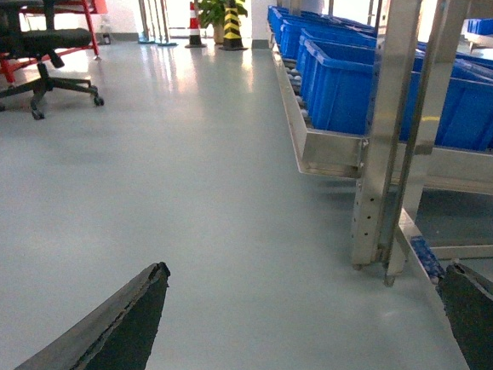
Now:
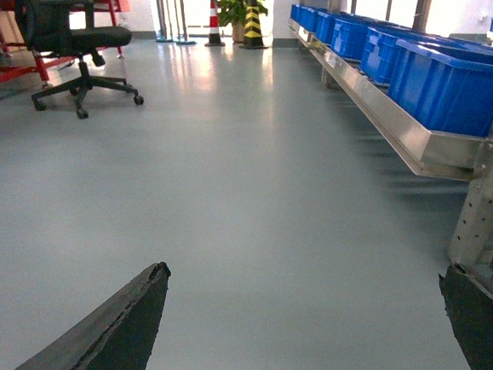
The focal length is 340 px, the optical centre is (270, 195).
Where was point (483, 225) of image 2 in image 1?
[369, 223]
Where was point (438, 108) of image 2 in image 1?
[321, 107]
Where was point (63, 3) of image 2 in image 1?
[8, 5]
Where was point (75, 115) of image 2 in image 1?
[31, 116]
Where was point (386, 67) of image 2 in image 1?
[304, 67]
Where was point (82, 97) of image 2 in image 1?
[38, 98]
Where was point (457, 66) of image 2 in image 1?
[329, 65]
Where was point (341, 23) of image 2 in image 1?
[284, 24]
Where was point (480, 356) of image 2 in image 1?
on the gripper
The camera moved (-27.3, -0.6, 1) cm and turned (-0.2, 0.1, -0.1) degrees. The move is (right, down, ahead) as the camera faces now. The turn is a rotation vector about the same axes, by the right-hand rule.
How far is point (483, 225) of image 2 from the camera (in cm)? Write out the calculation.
Same point in image 1: (369, 223)
Lens distortion: small
Without the rotation = (369, 223) rotated by (0.2, -0.1, 0.1) degrees = (368, 222)
Shift in x = 368 − 483 = -115 px
Pixels from centre = 368 − 270 = 98 px
Depth = (focal length × move right − pixels from centre × move ahead) ÷ shift = (340 × (-27.3) − 98 × 1) ÷ (-115) = (-9282 − 98) ÷ (-115) = -9380 ÷ (-115) = 81.6 cm
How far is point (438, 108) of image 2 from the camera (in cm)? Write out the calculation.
Same point in image 1: (321, 107)
Lens distortion: small
Without the rotation = (321, 107) rotated by (0.2, -0.1, 0.1) degrees = (321, 106)
Shift in x = 321 − 438 = -117 px
Pixels from centre = 321 − 270 = 51 px
Depth = (focal length × move right − pixels from centre × move ahead) ÷ shift = (340 × (-27.3) − 51 × 1) ÷ (-117) = (-9282 − 51) ÷ (-117) = -9333 ÷ (-117) = 79.8 cm
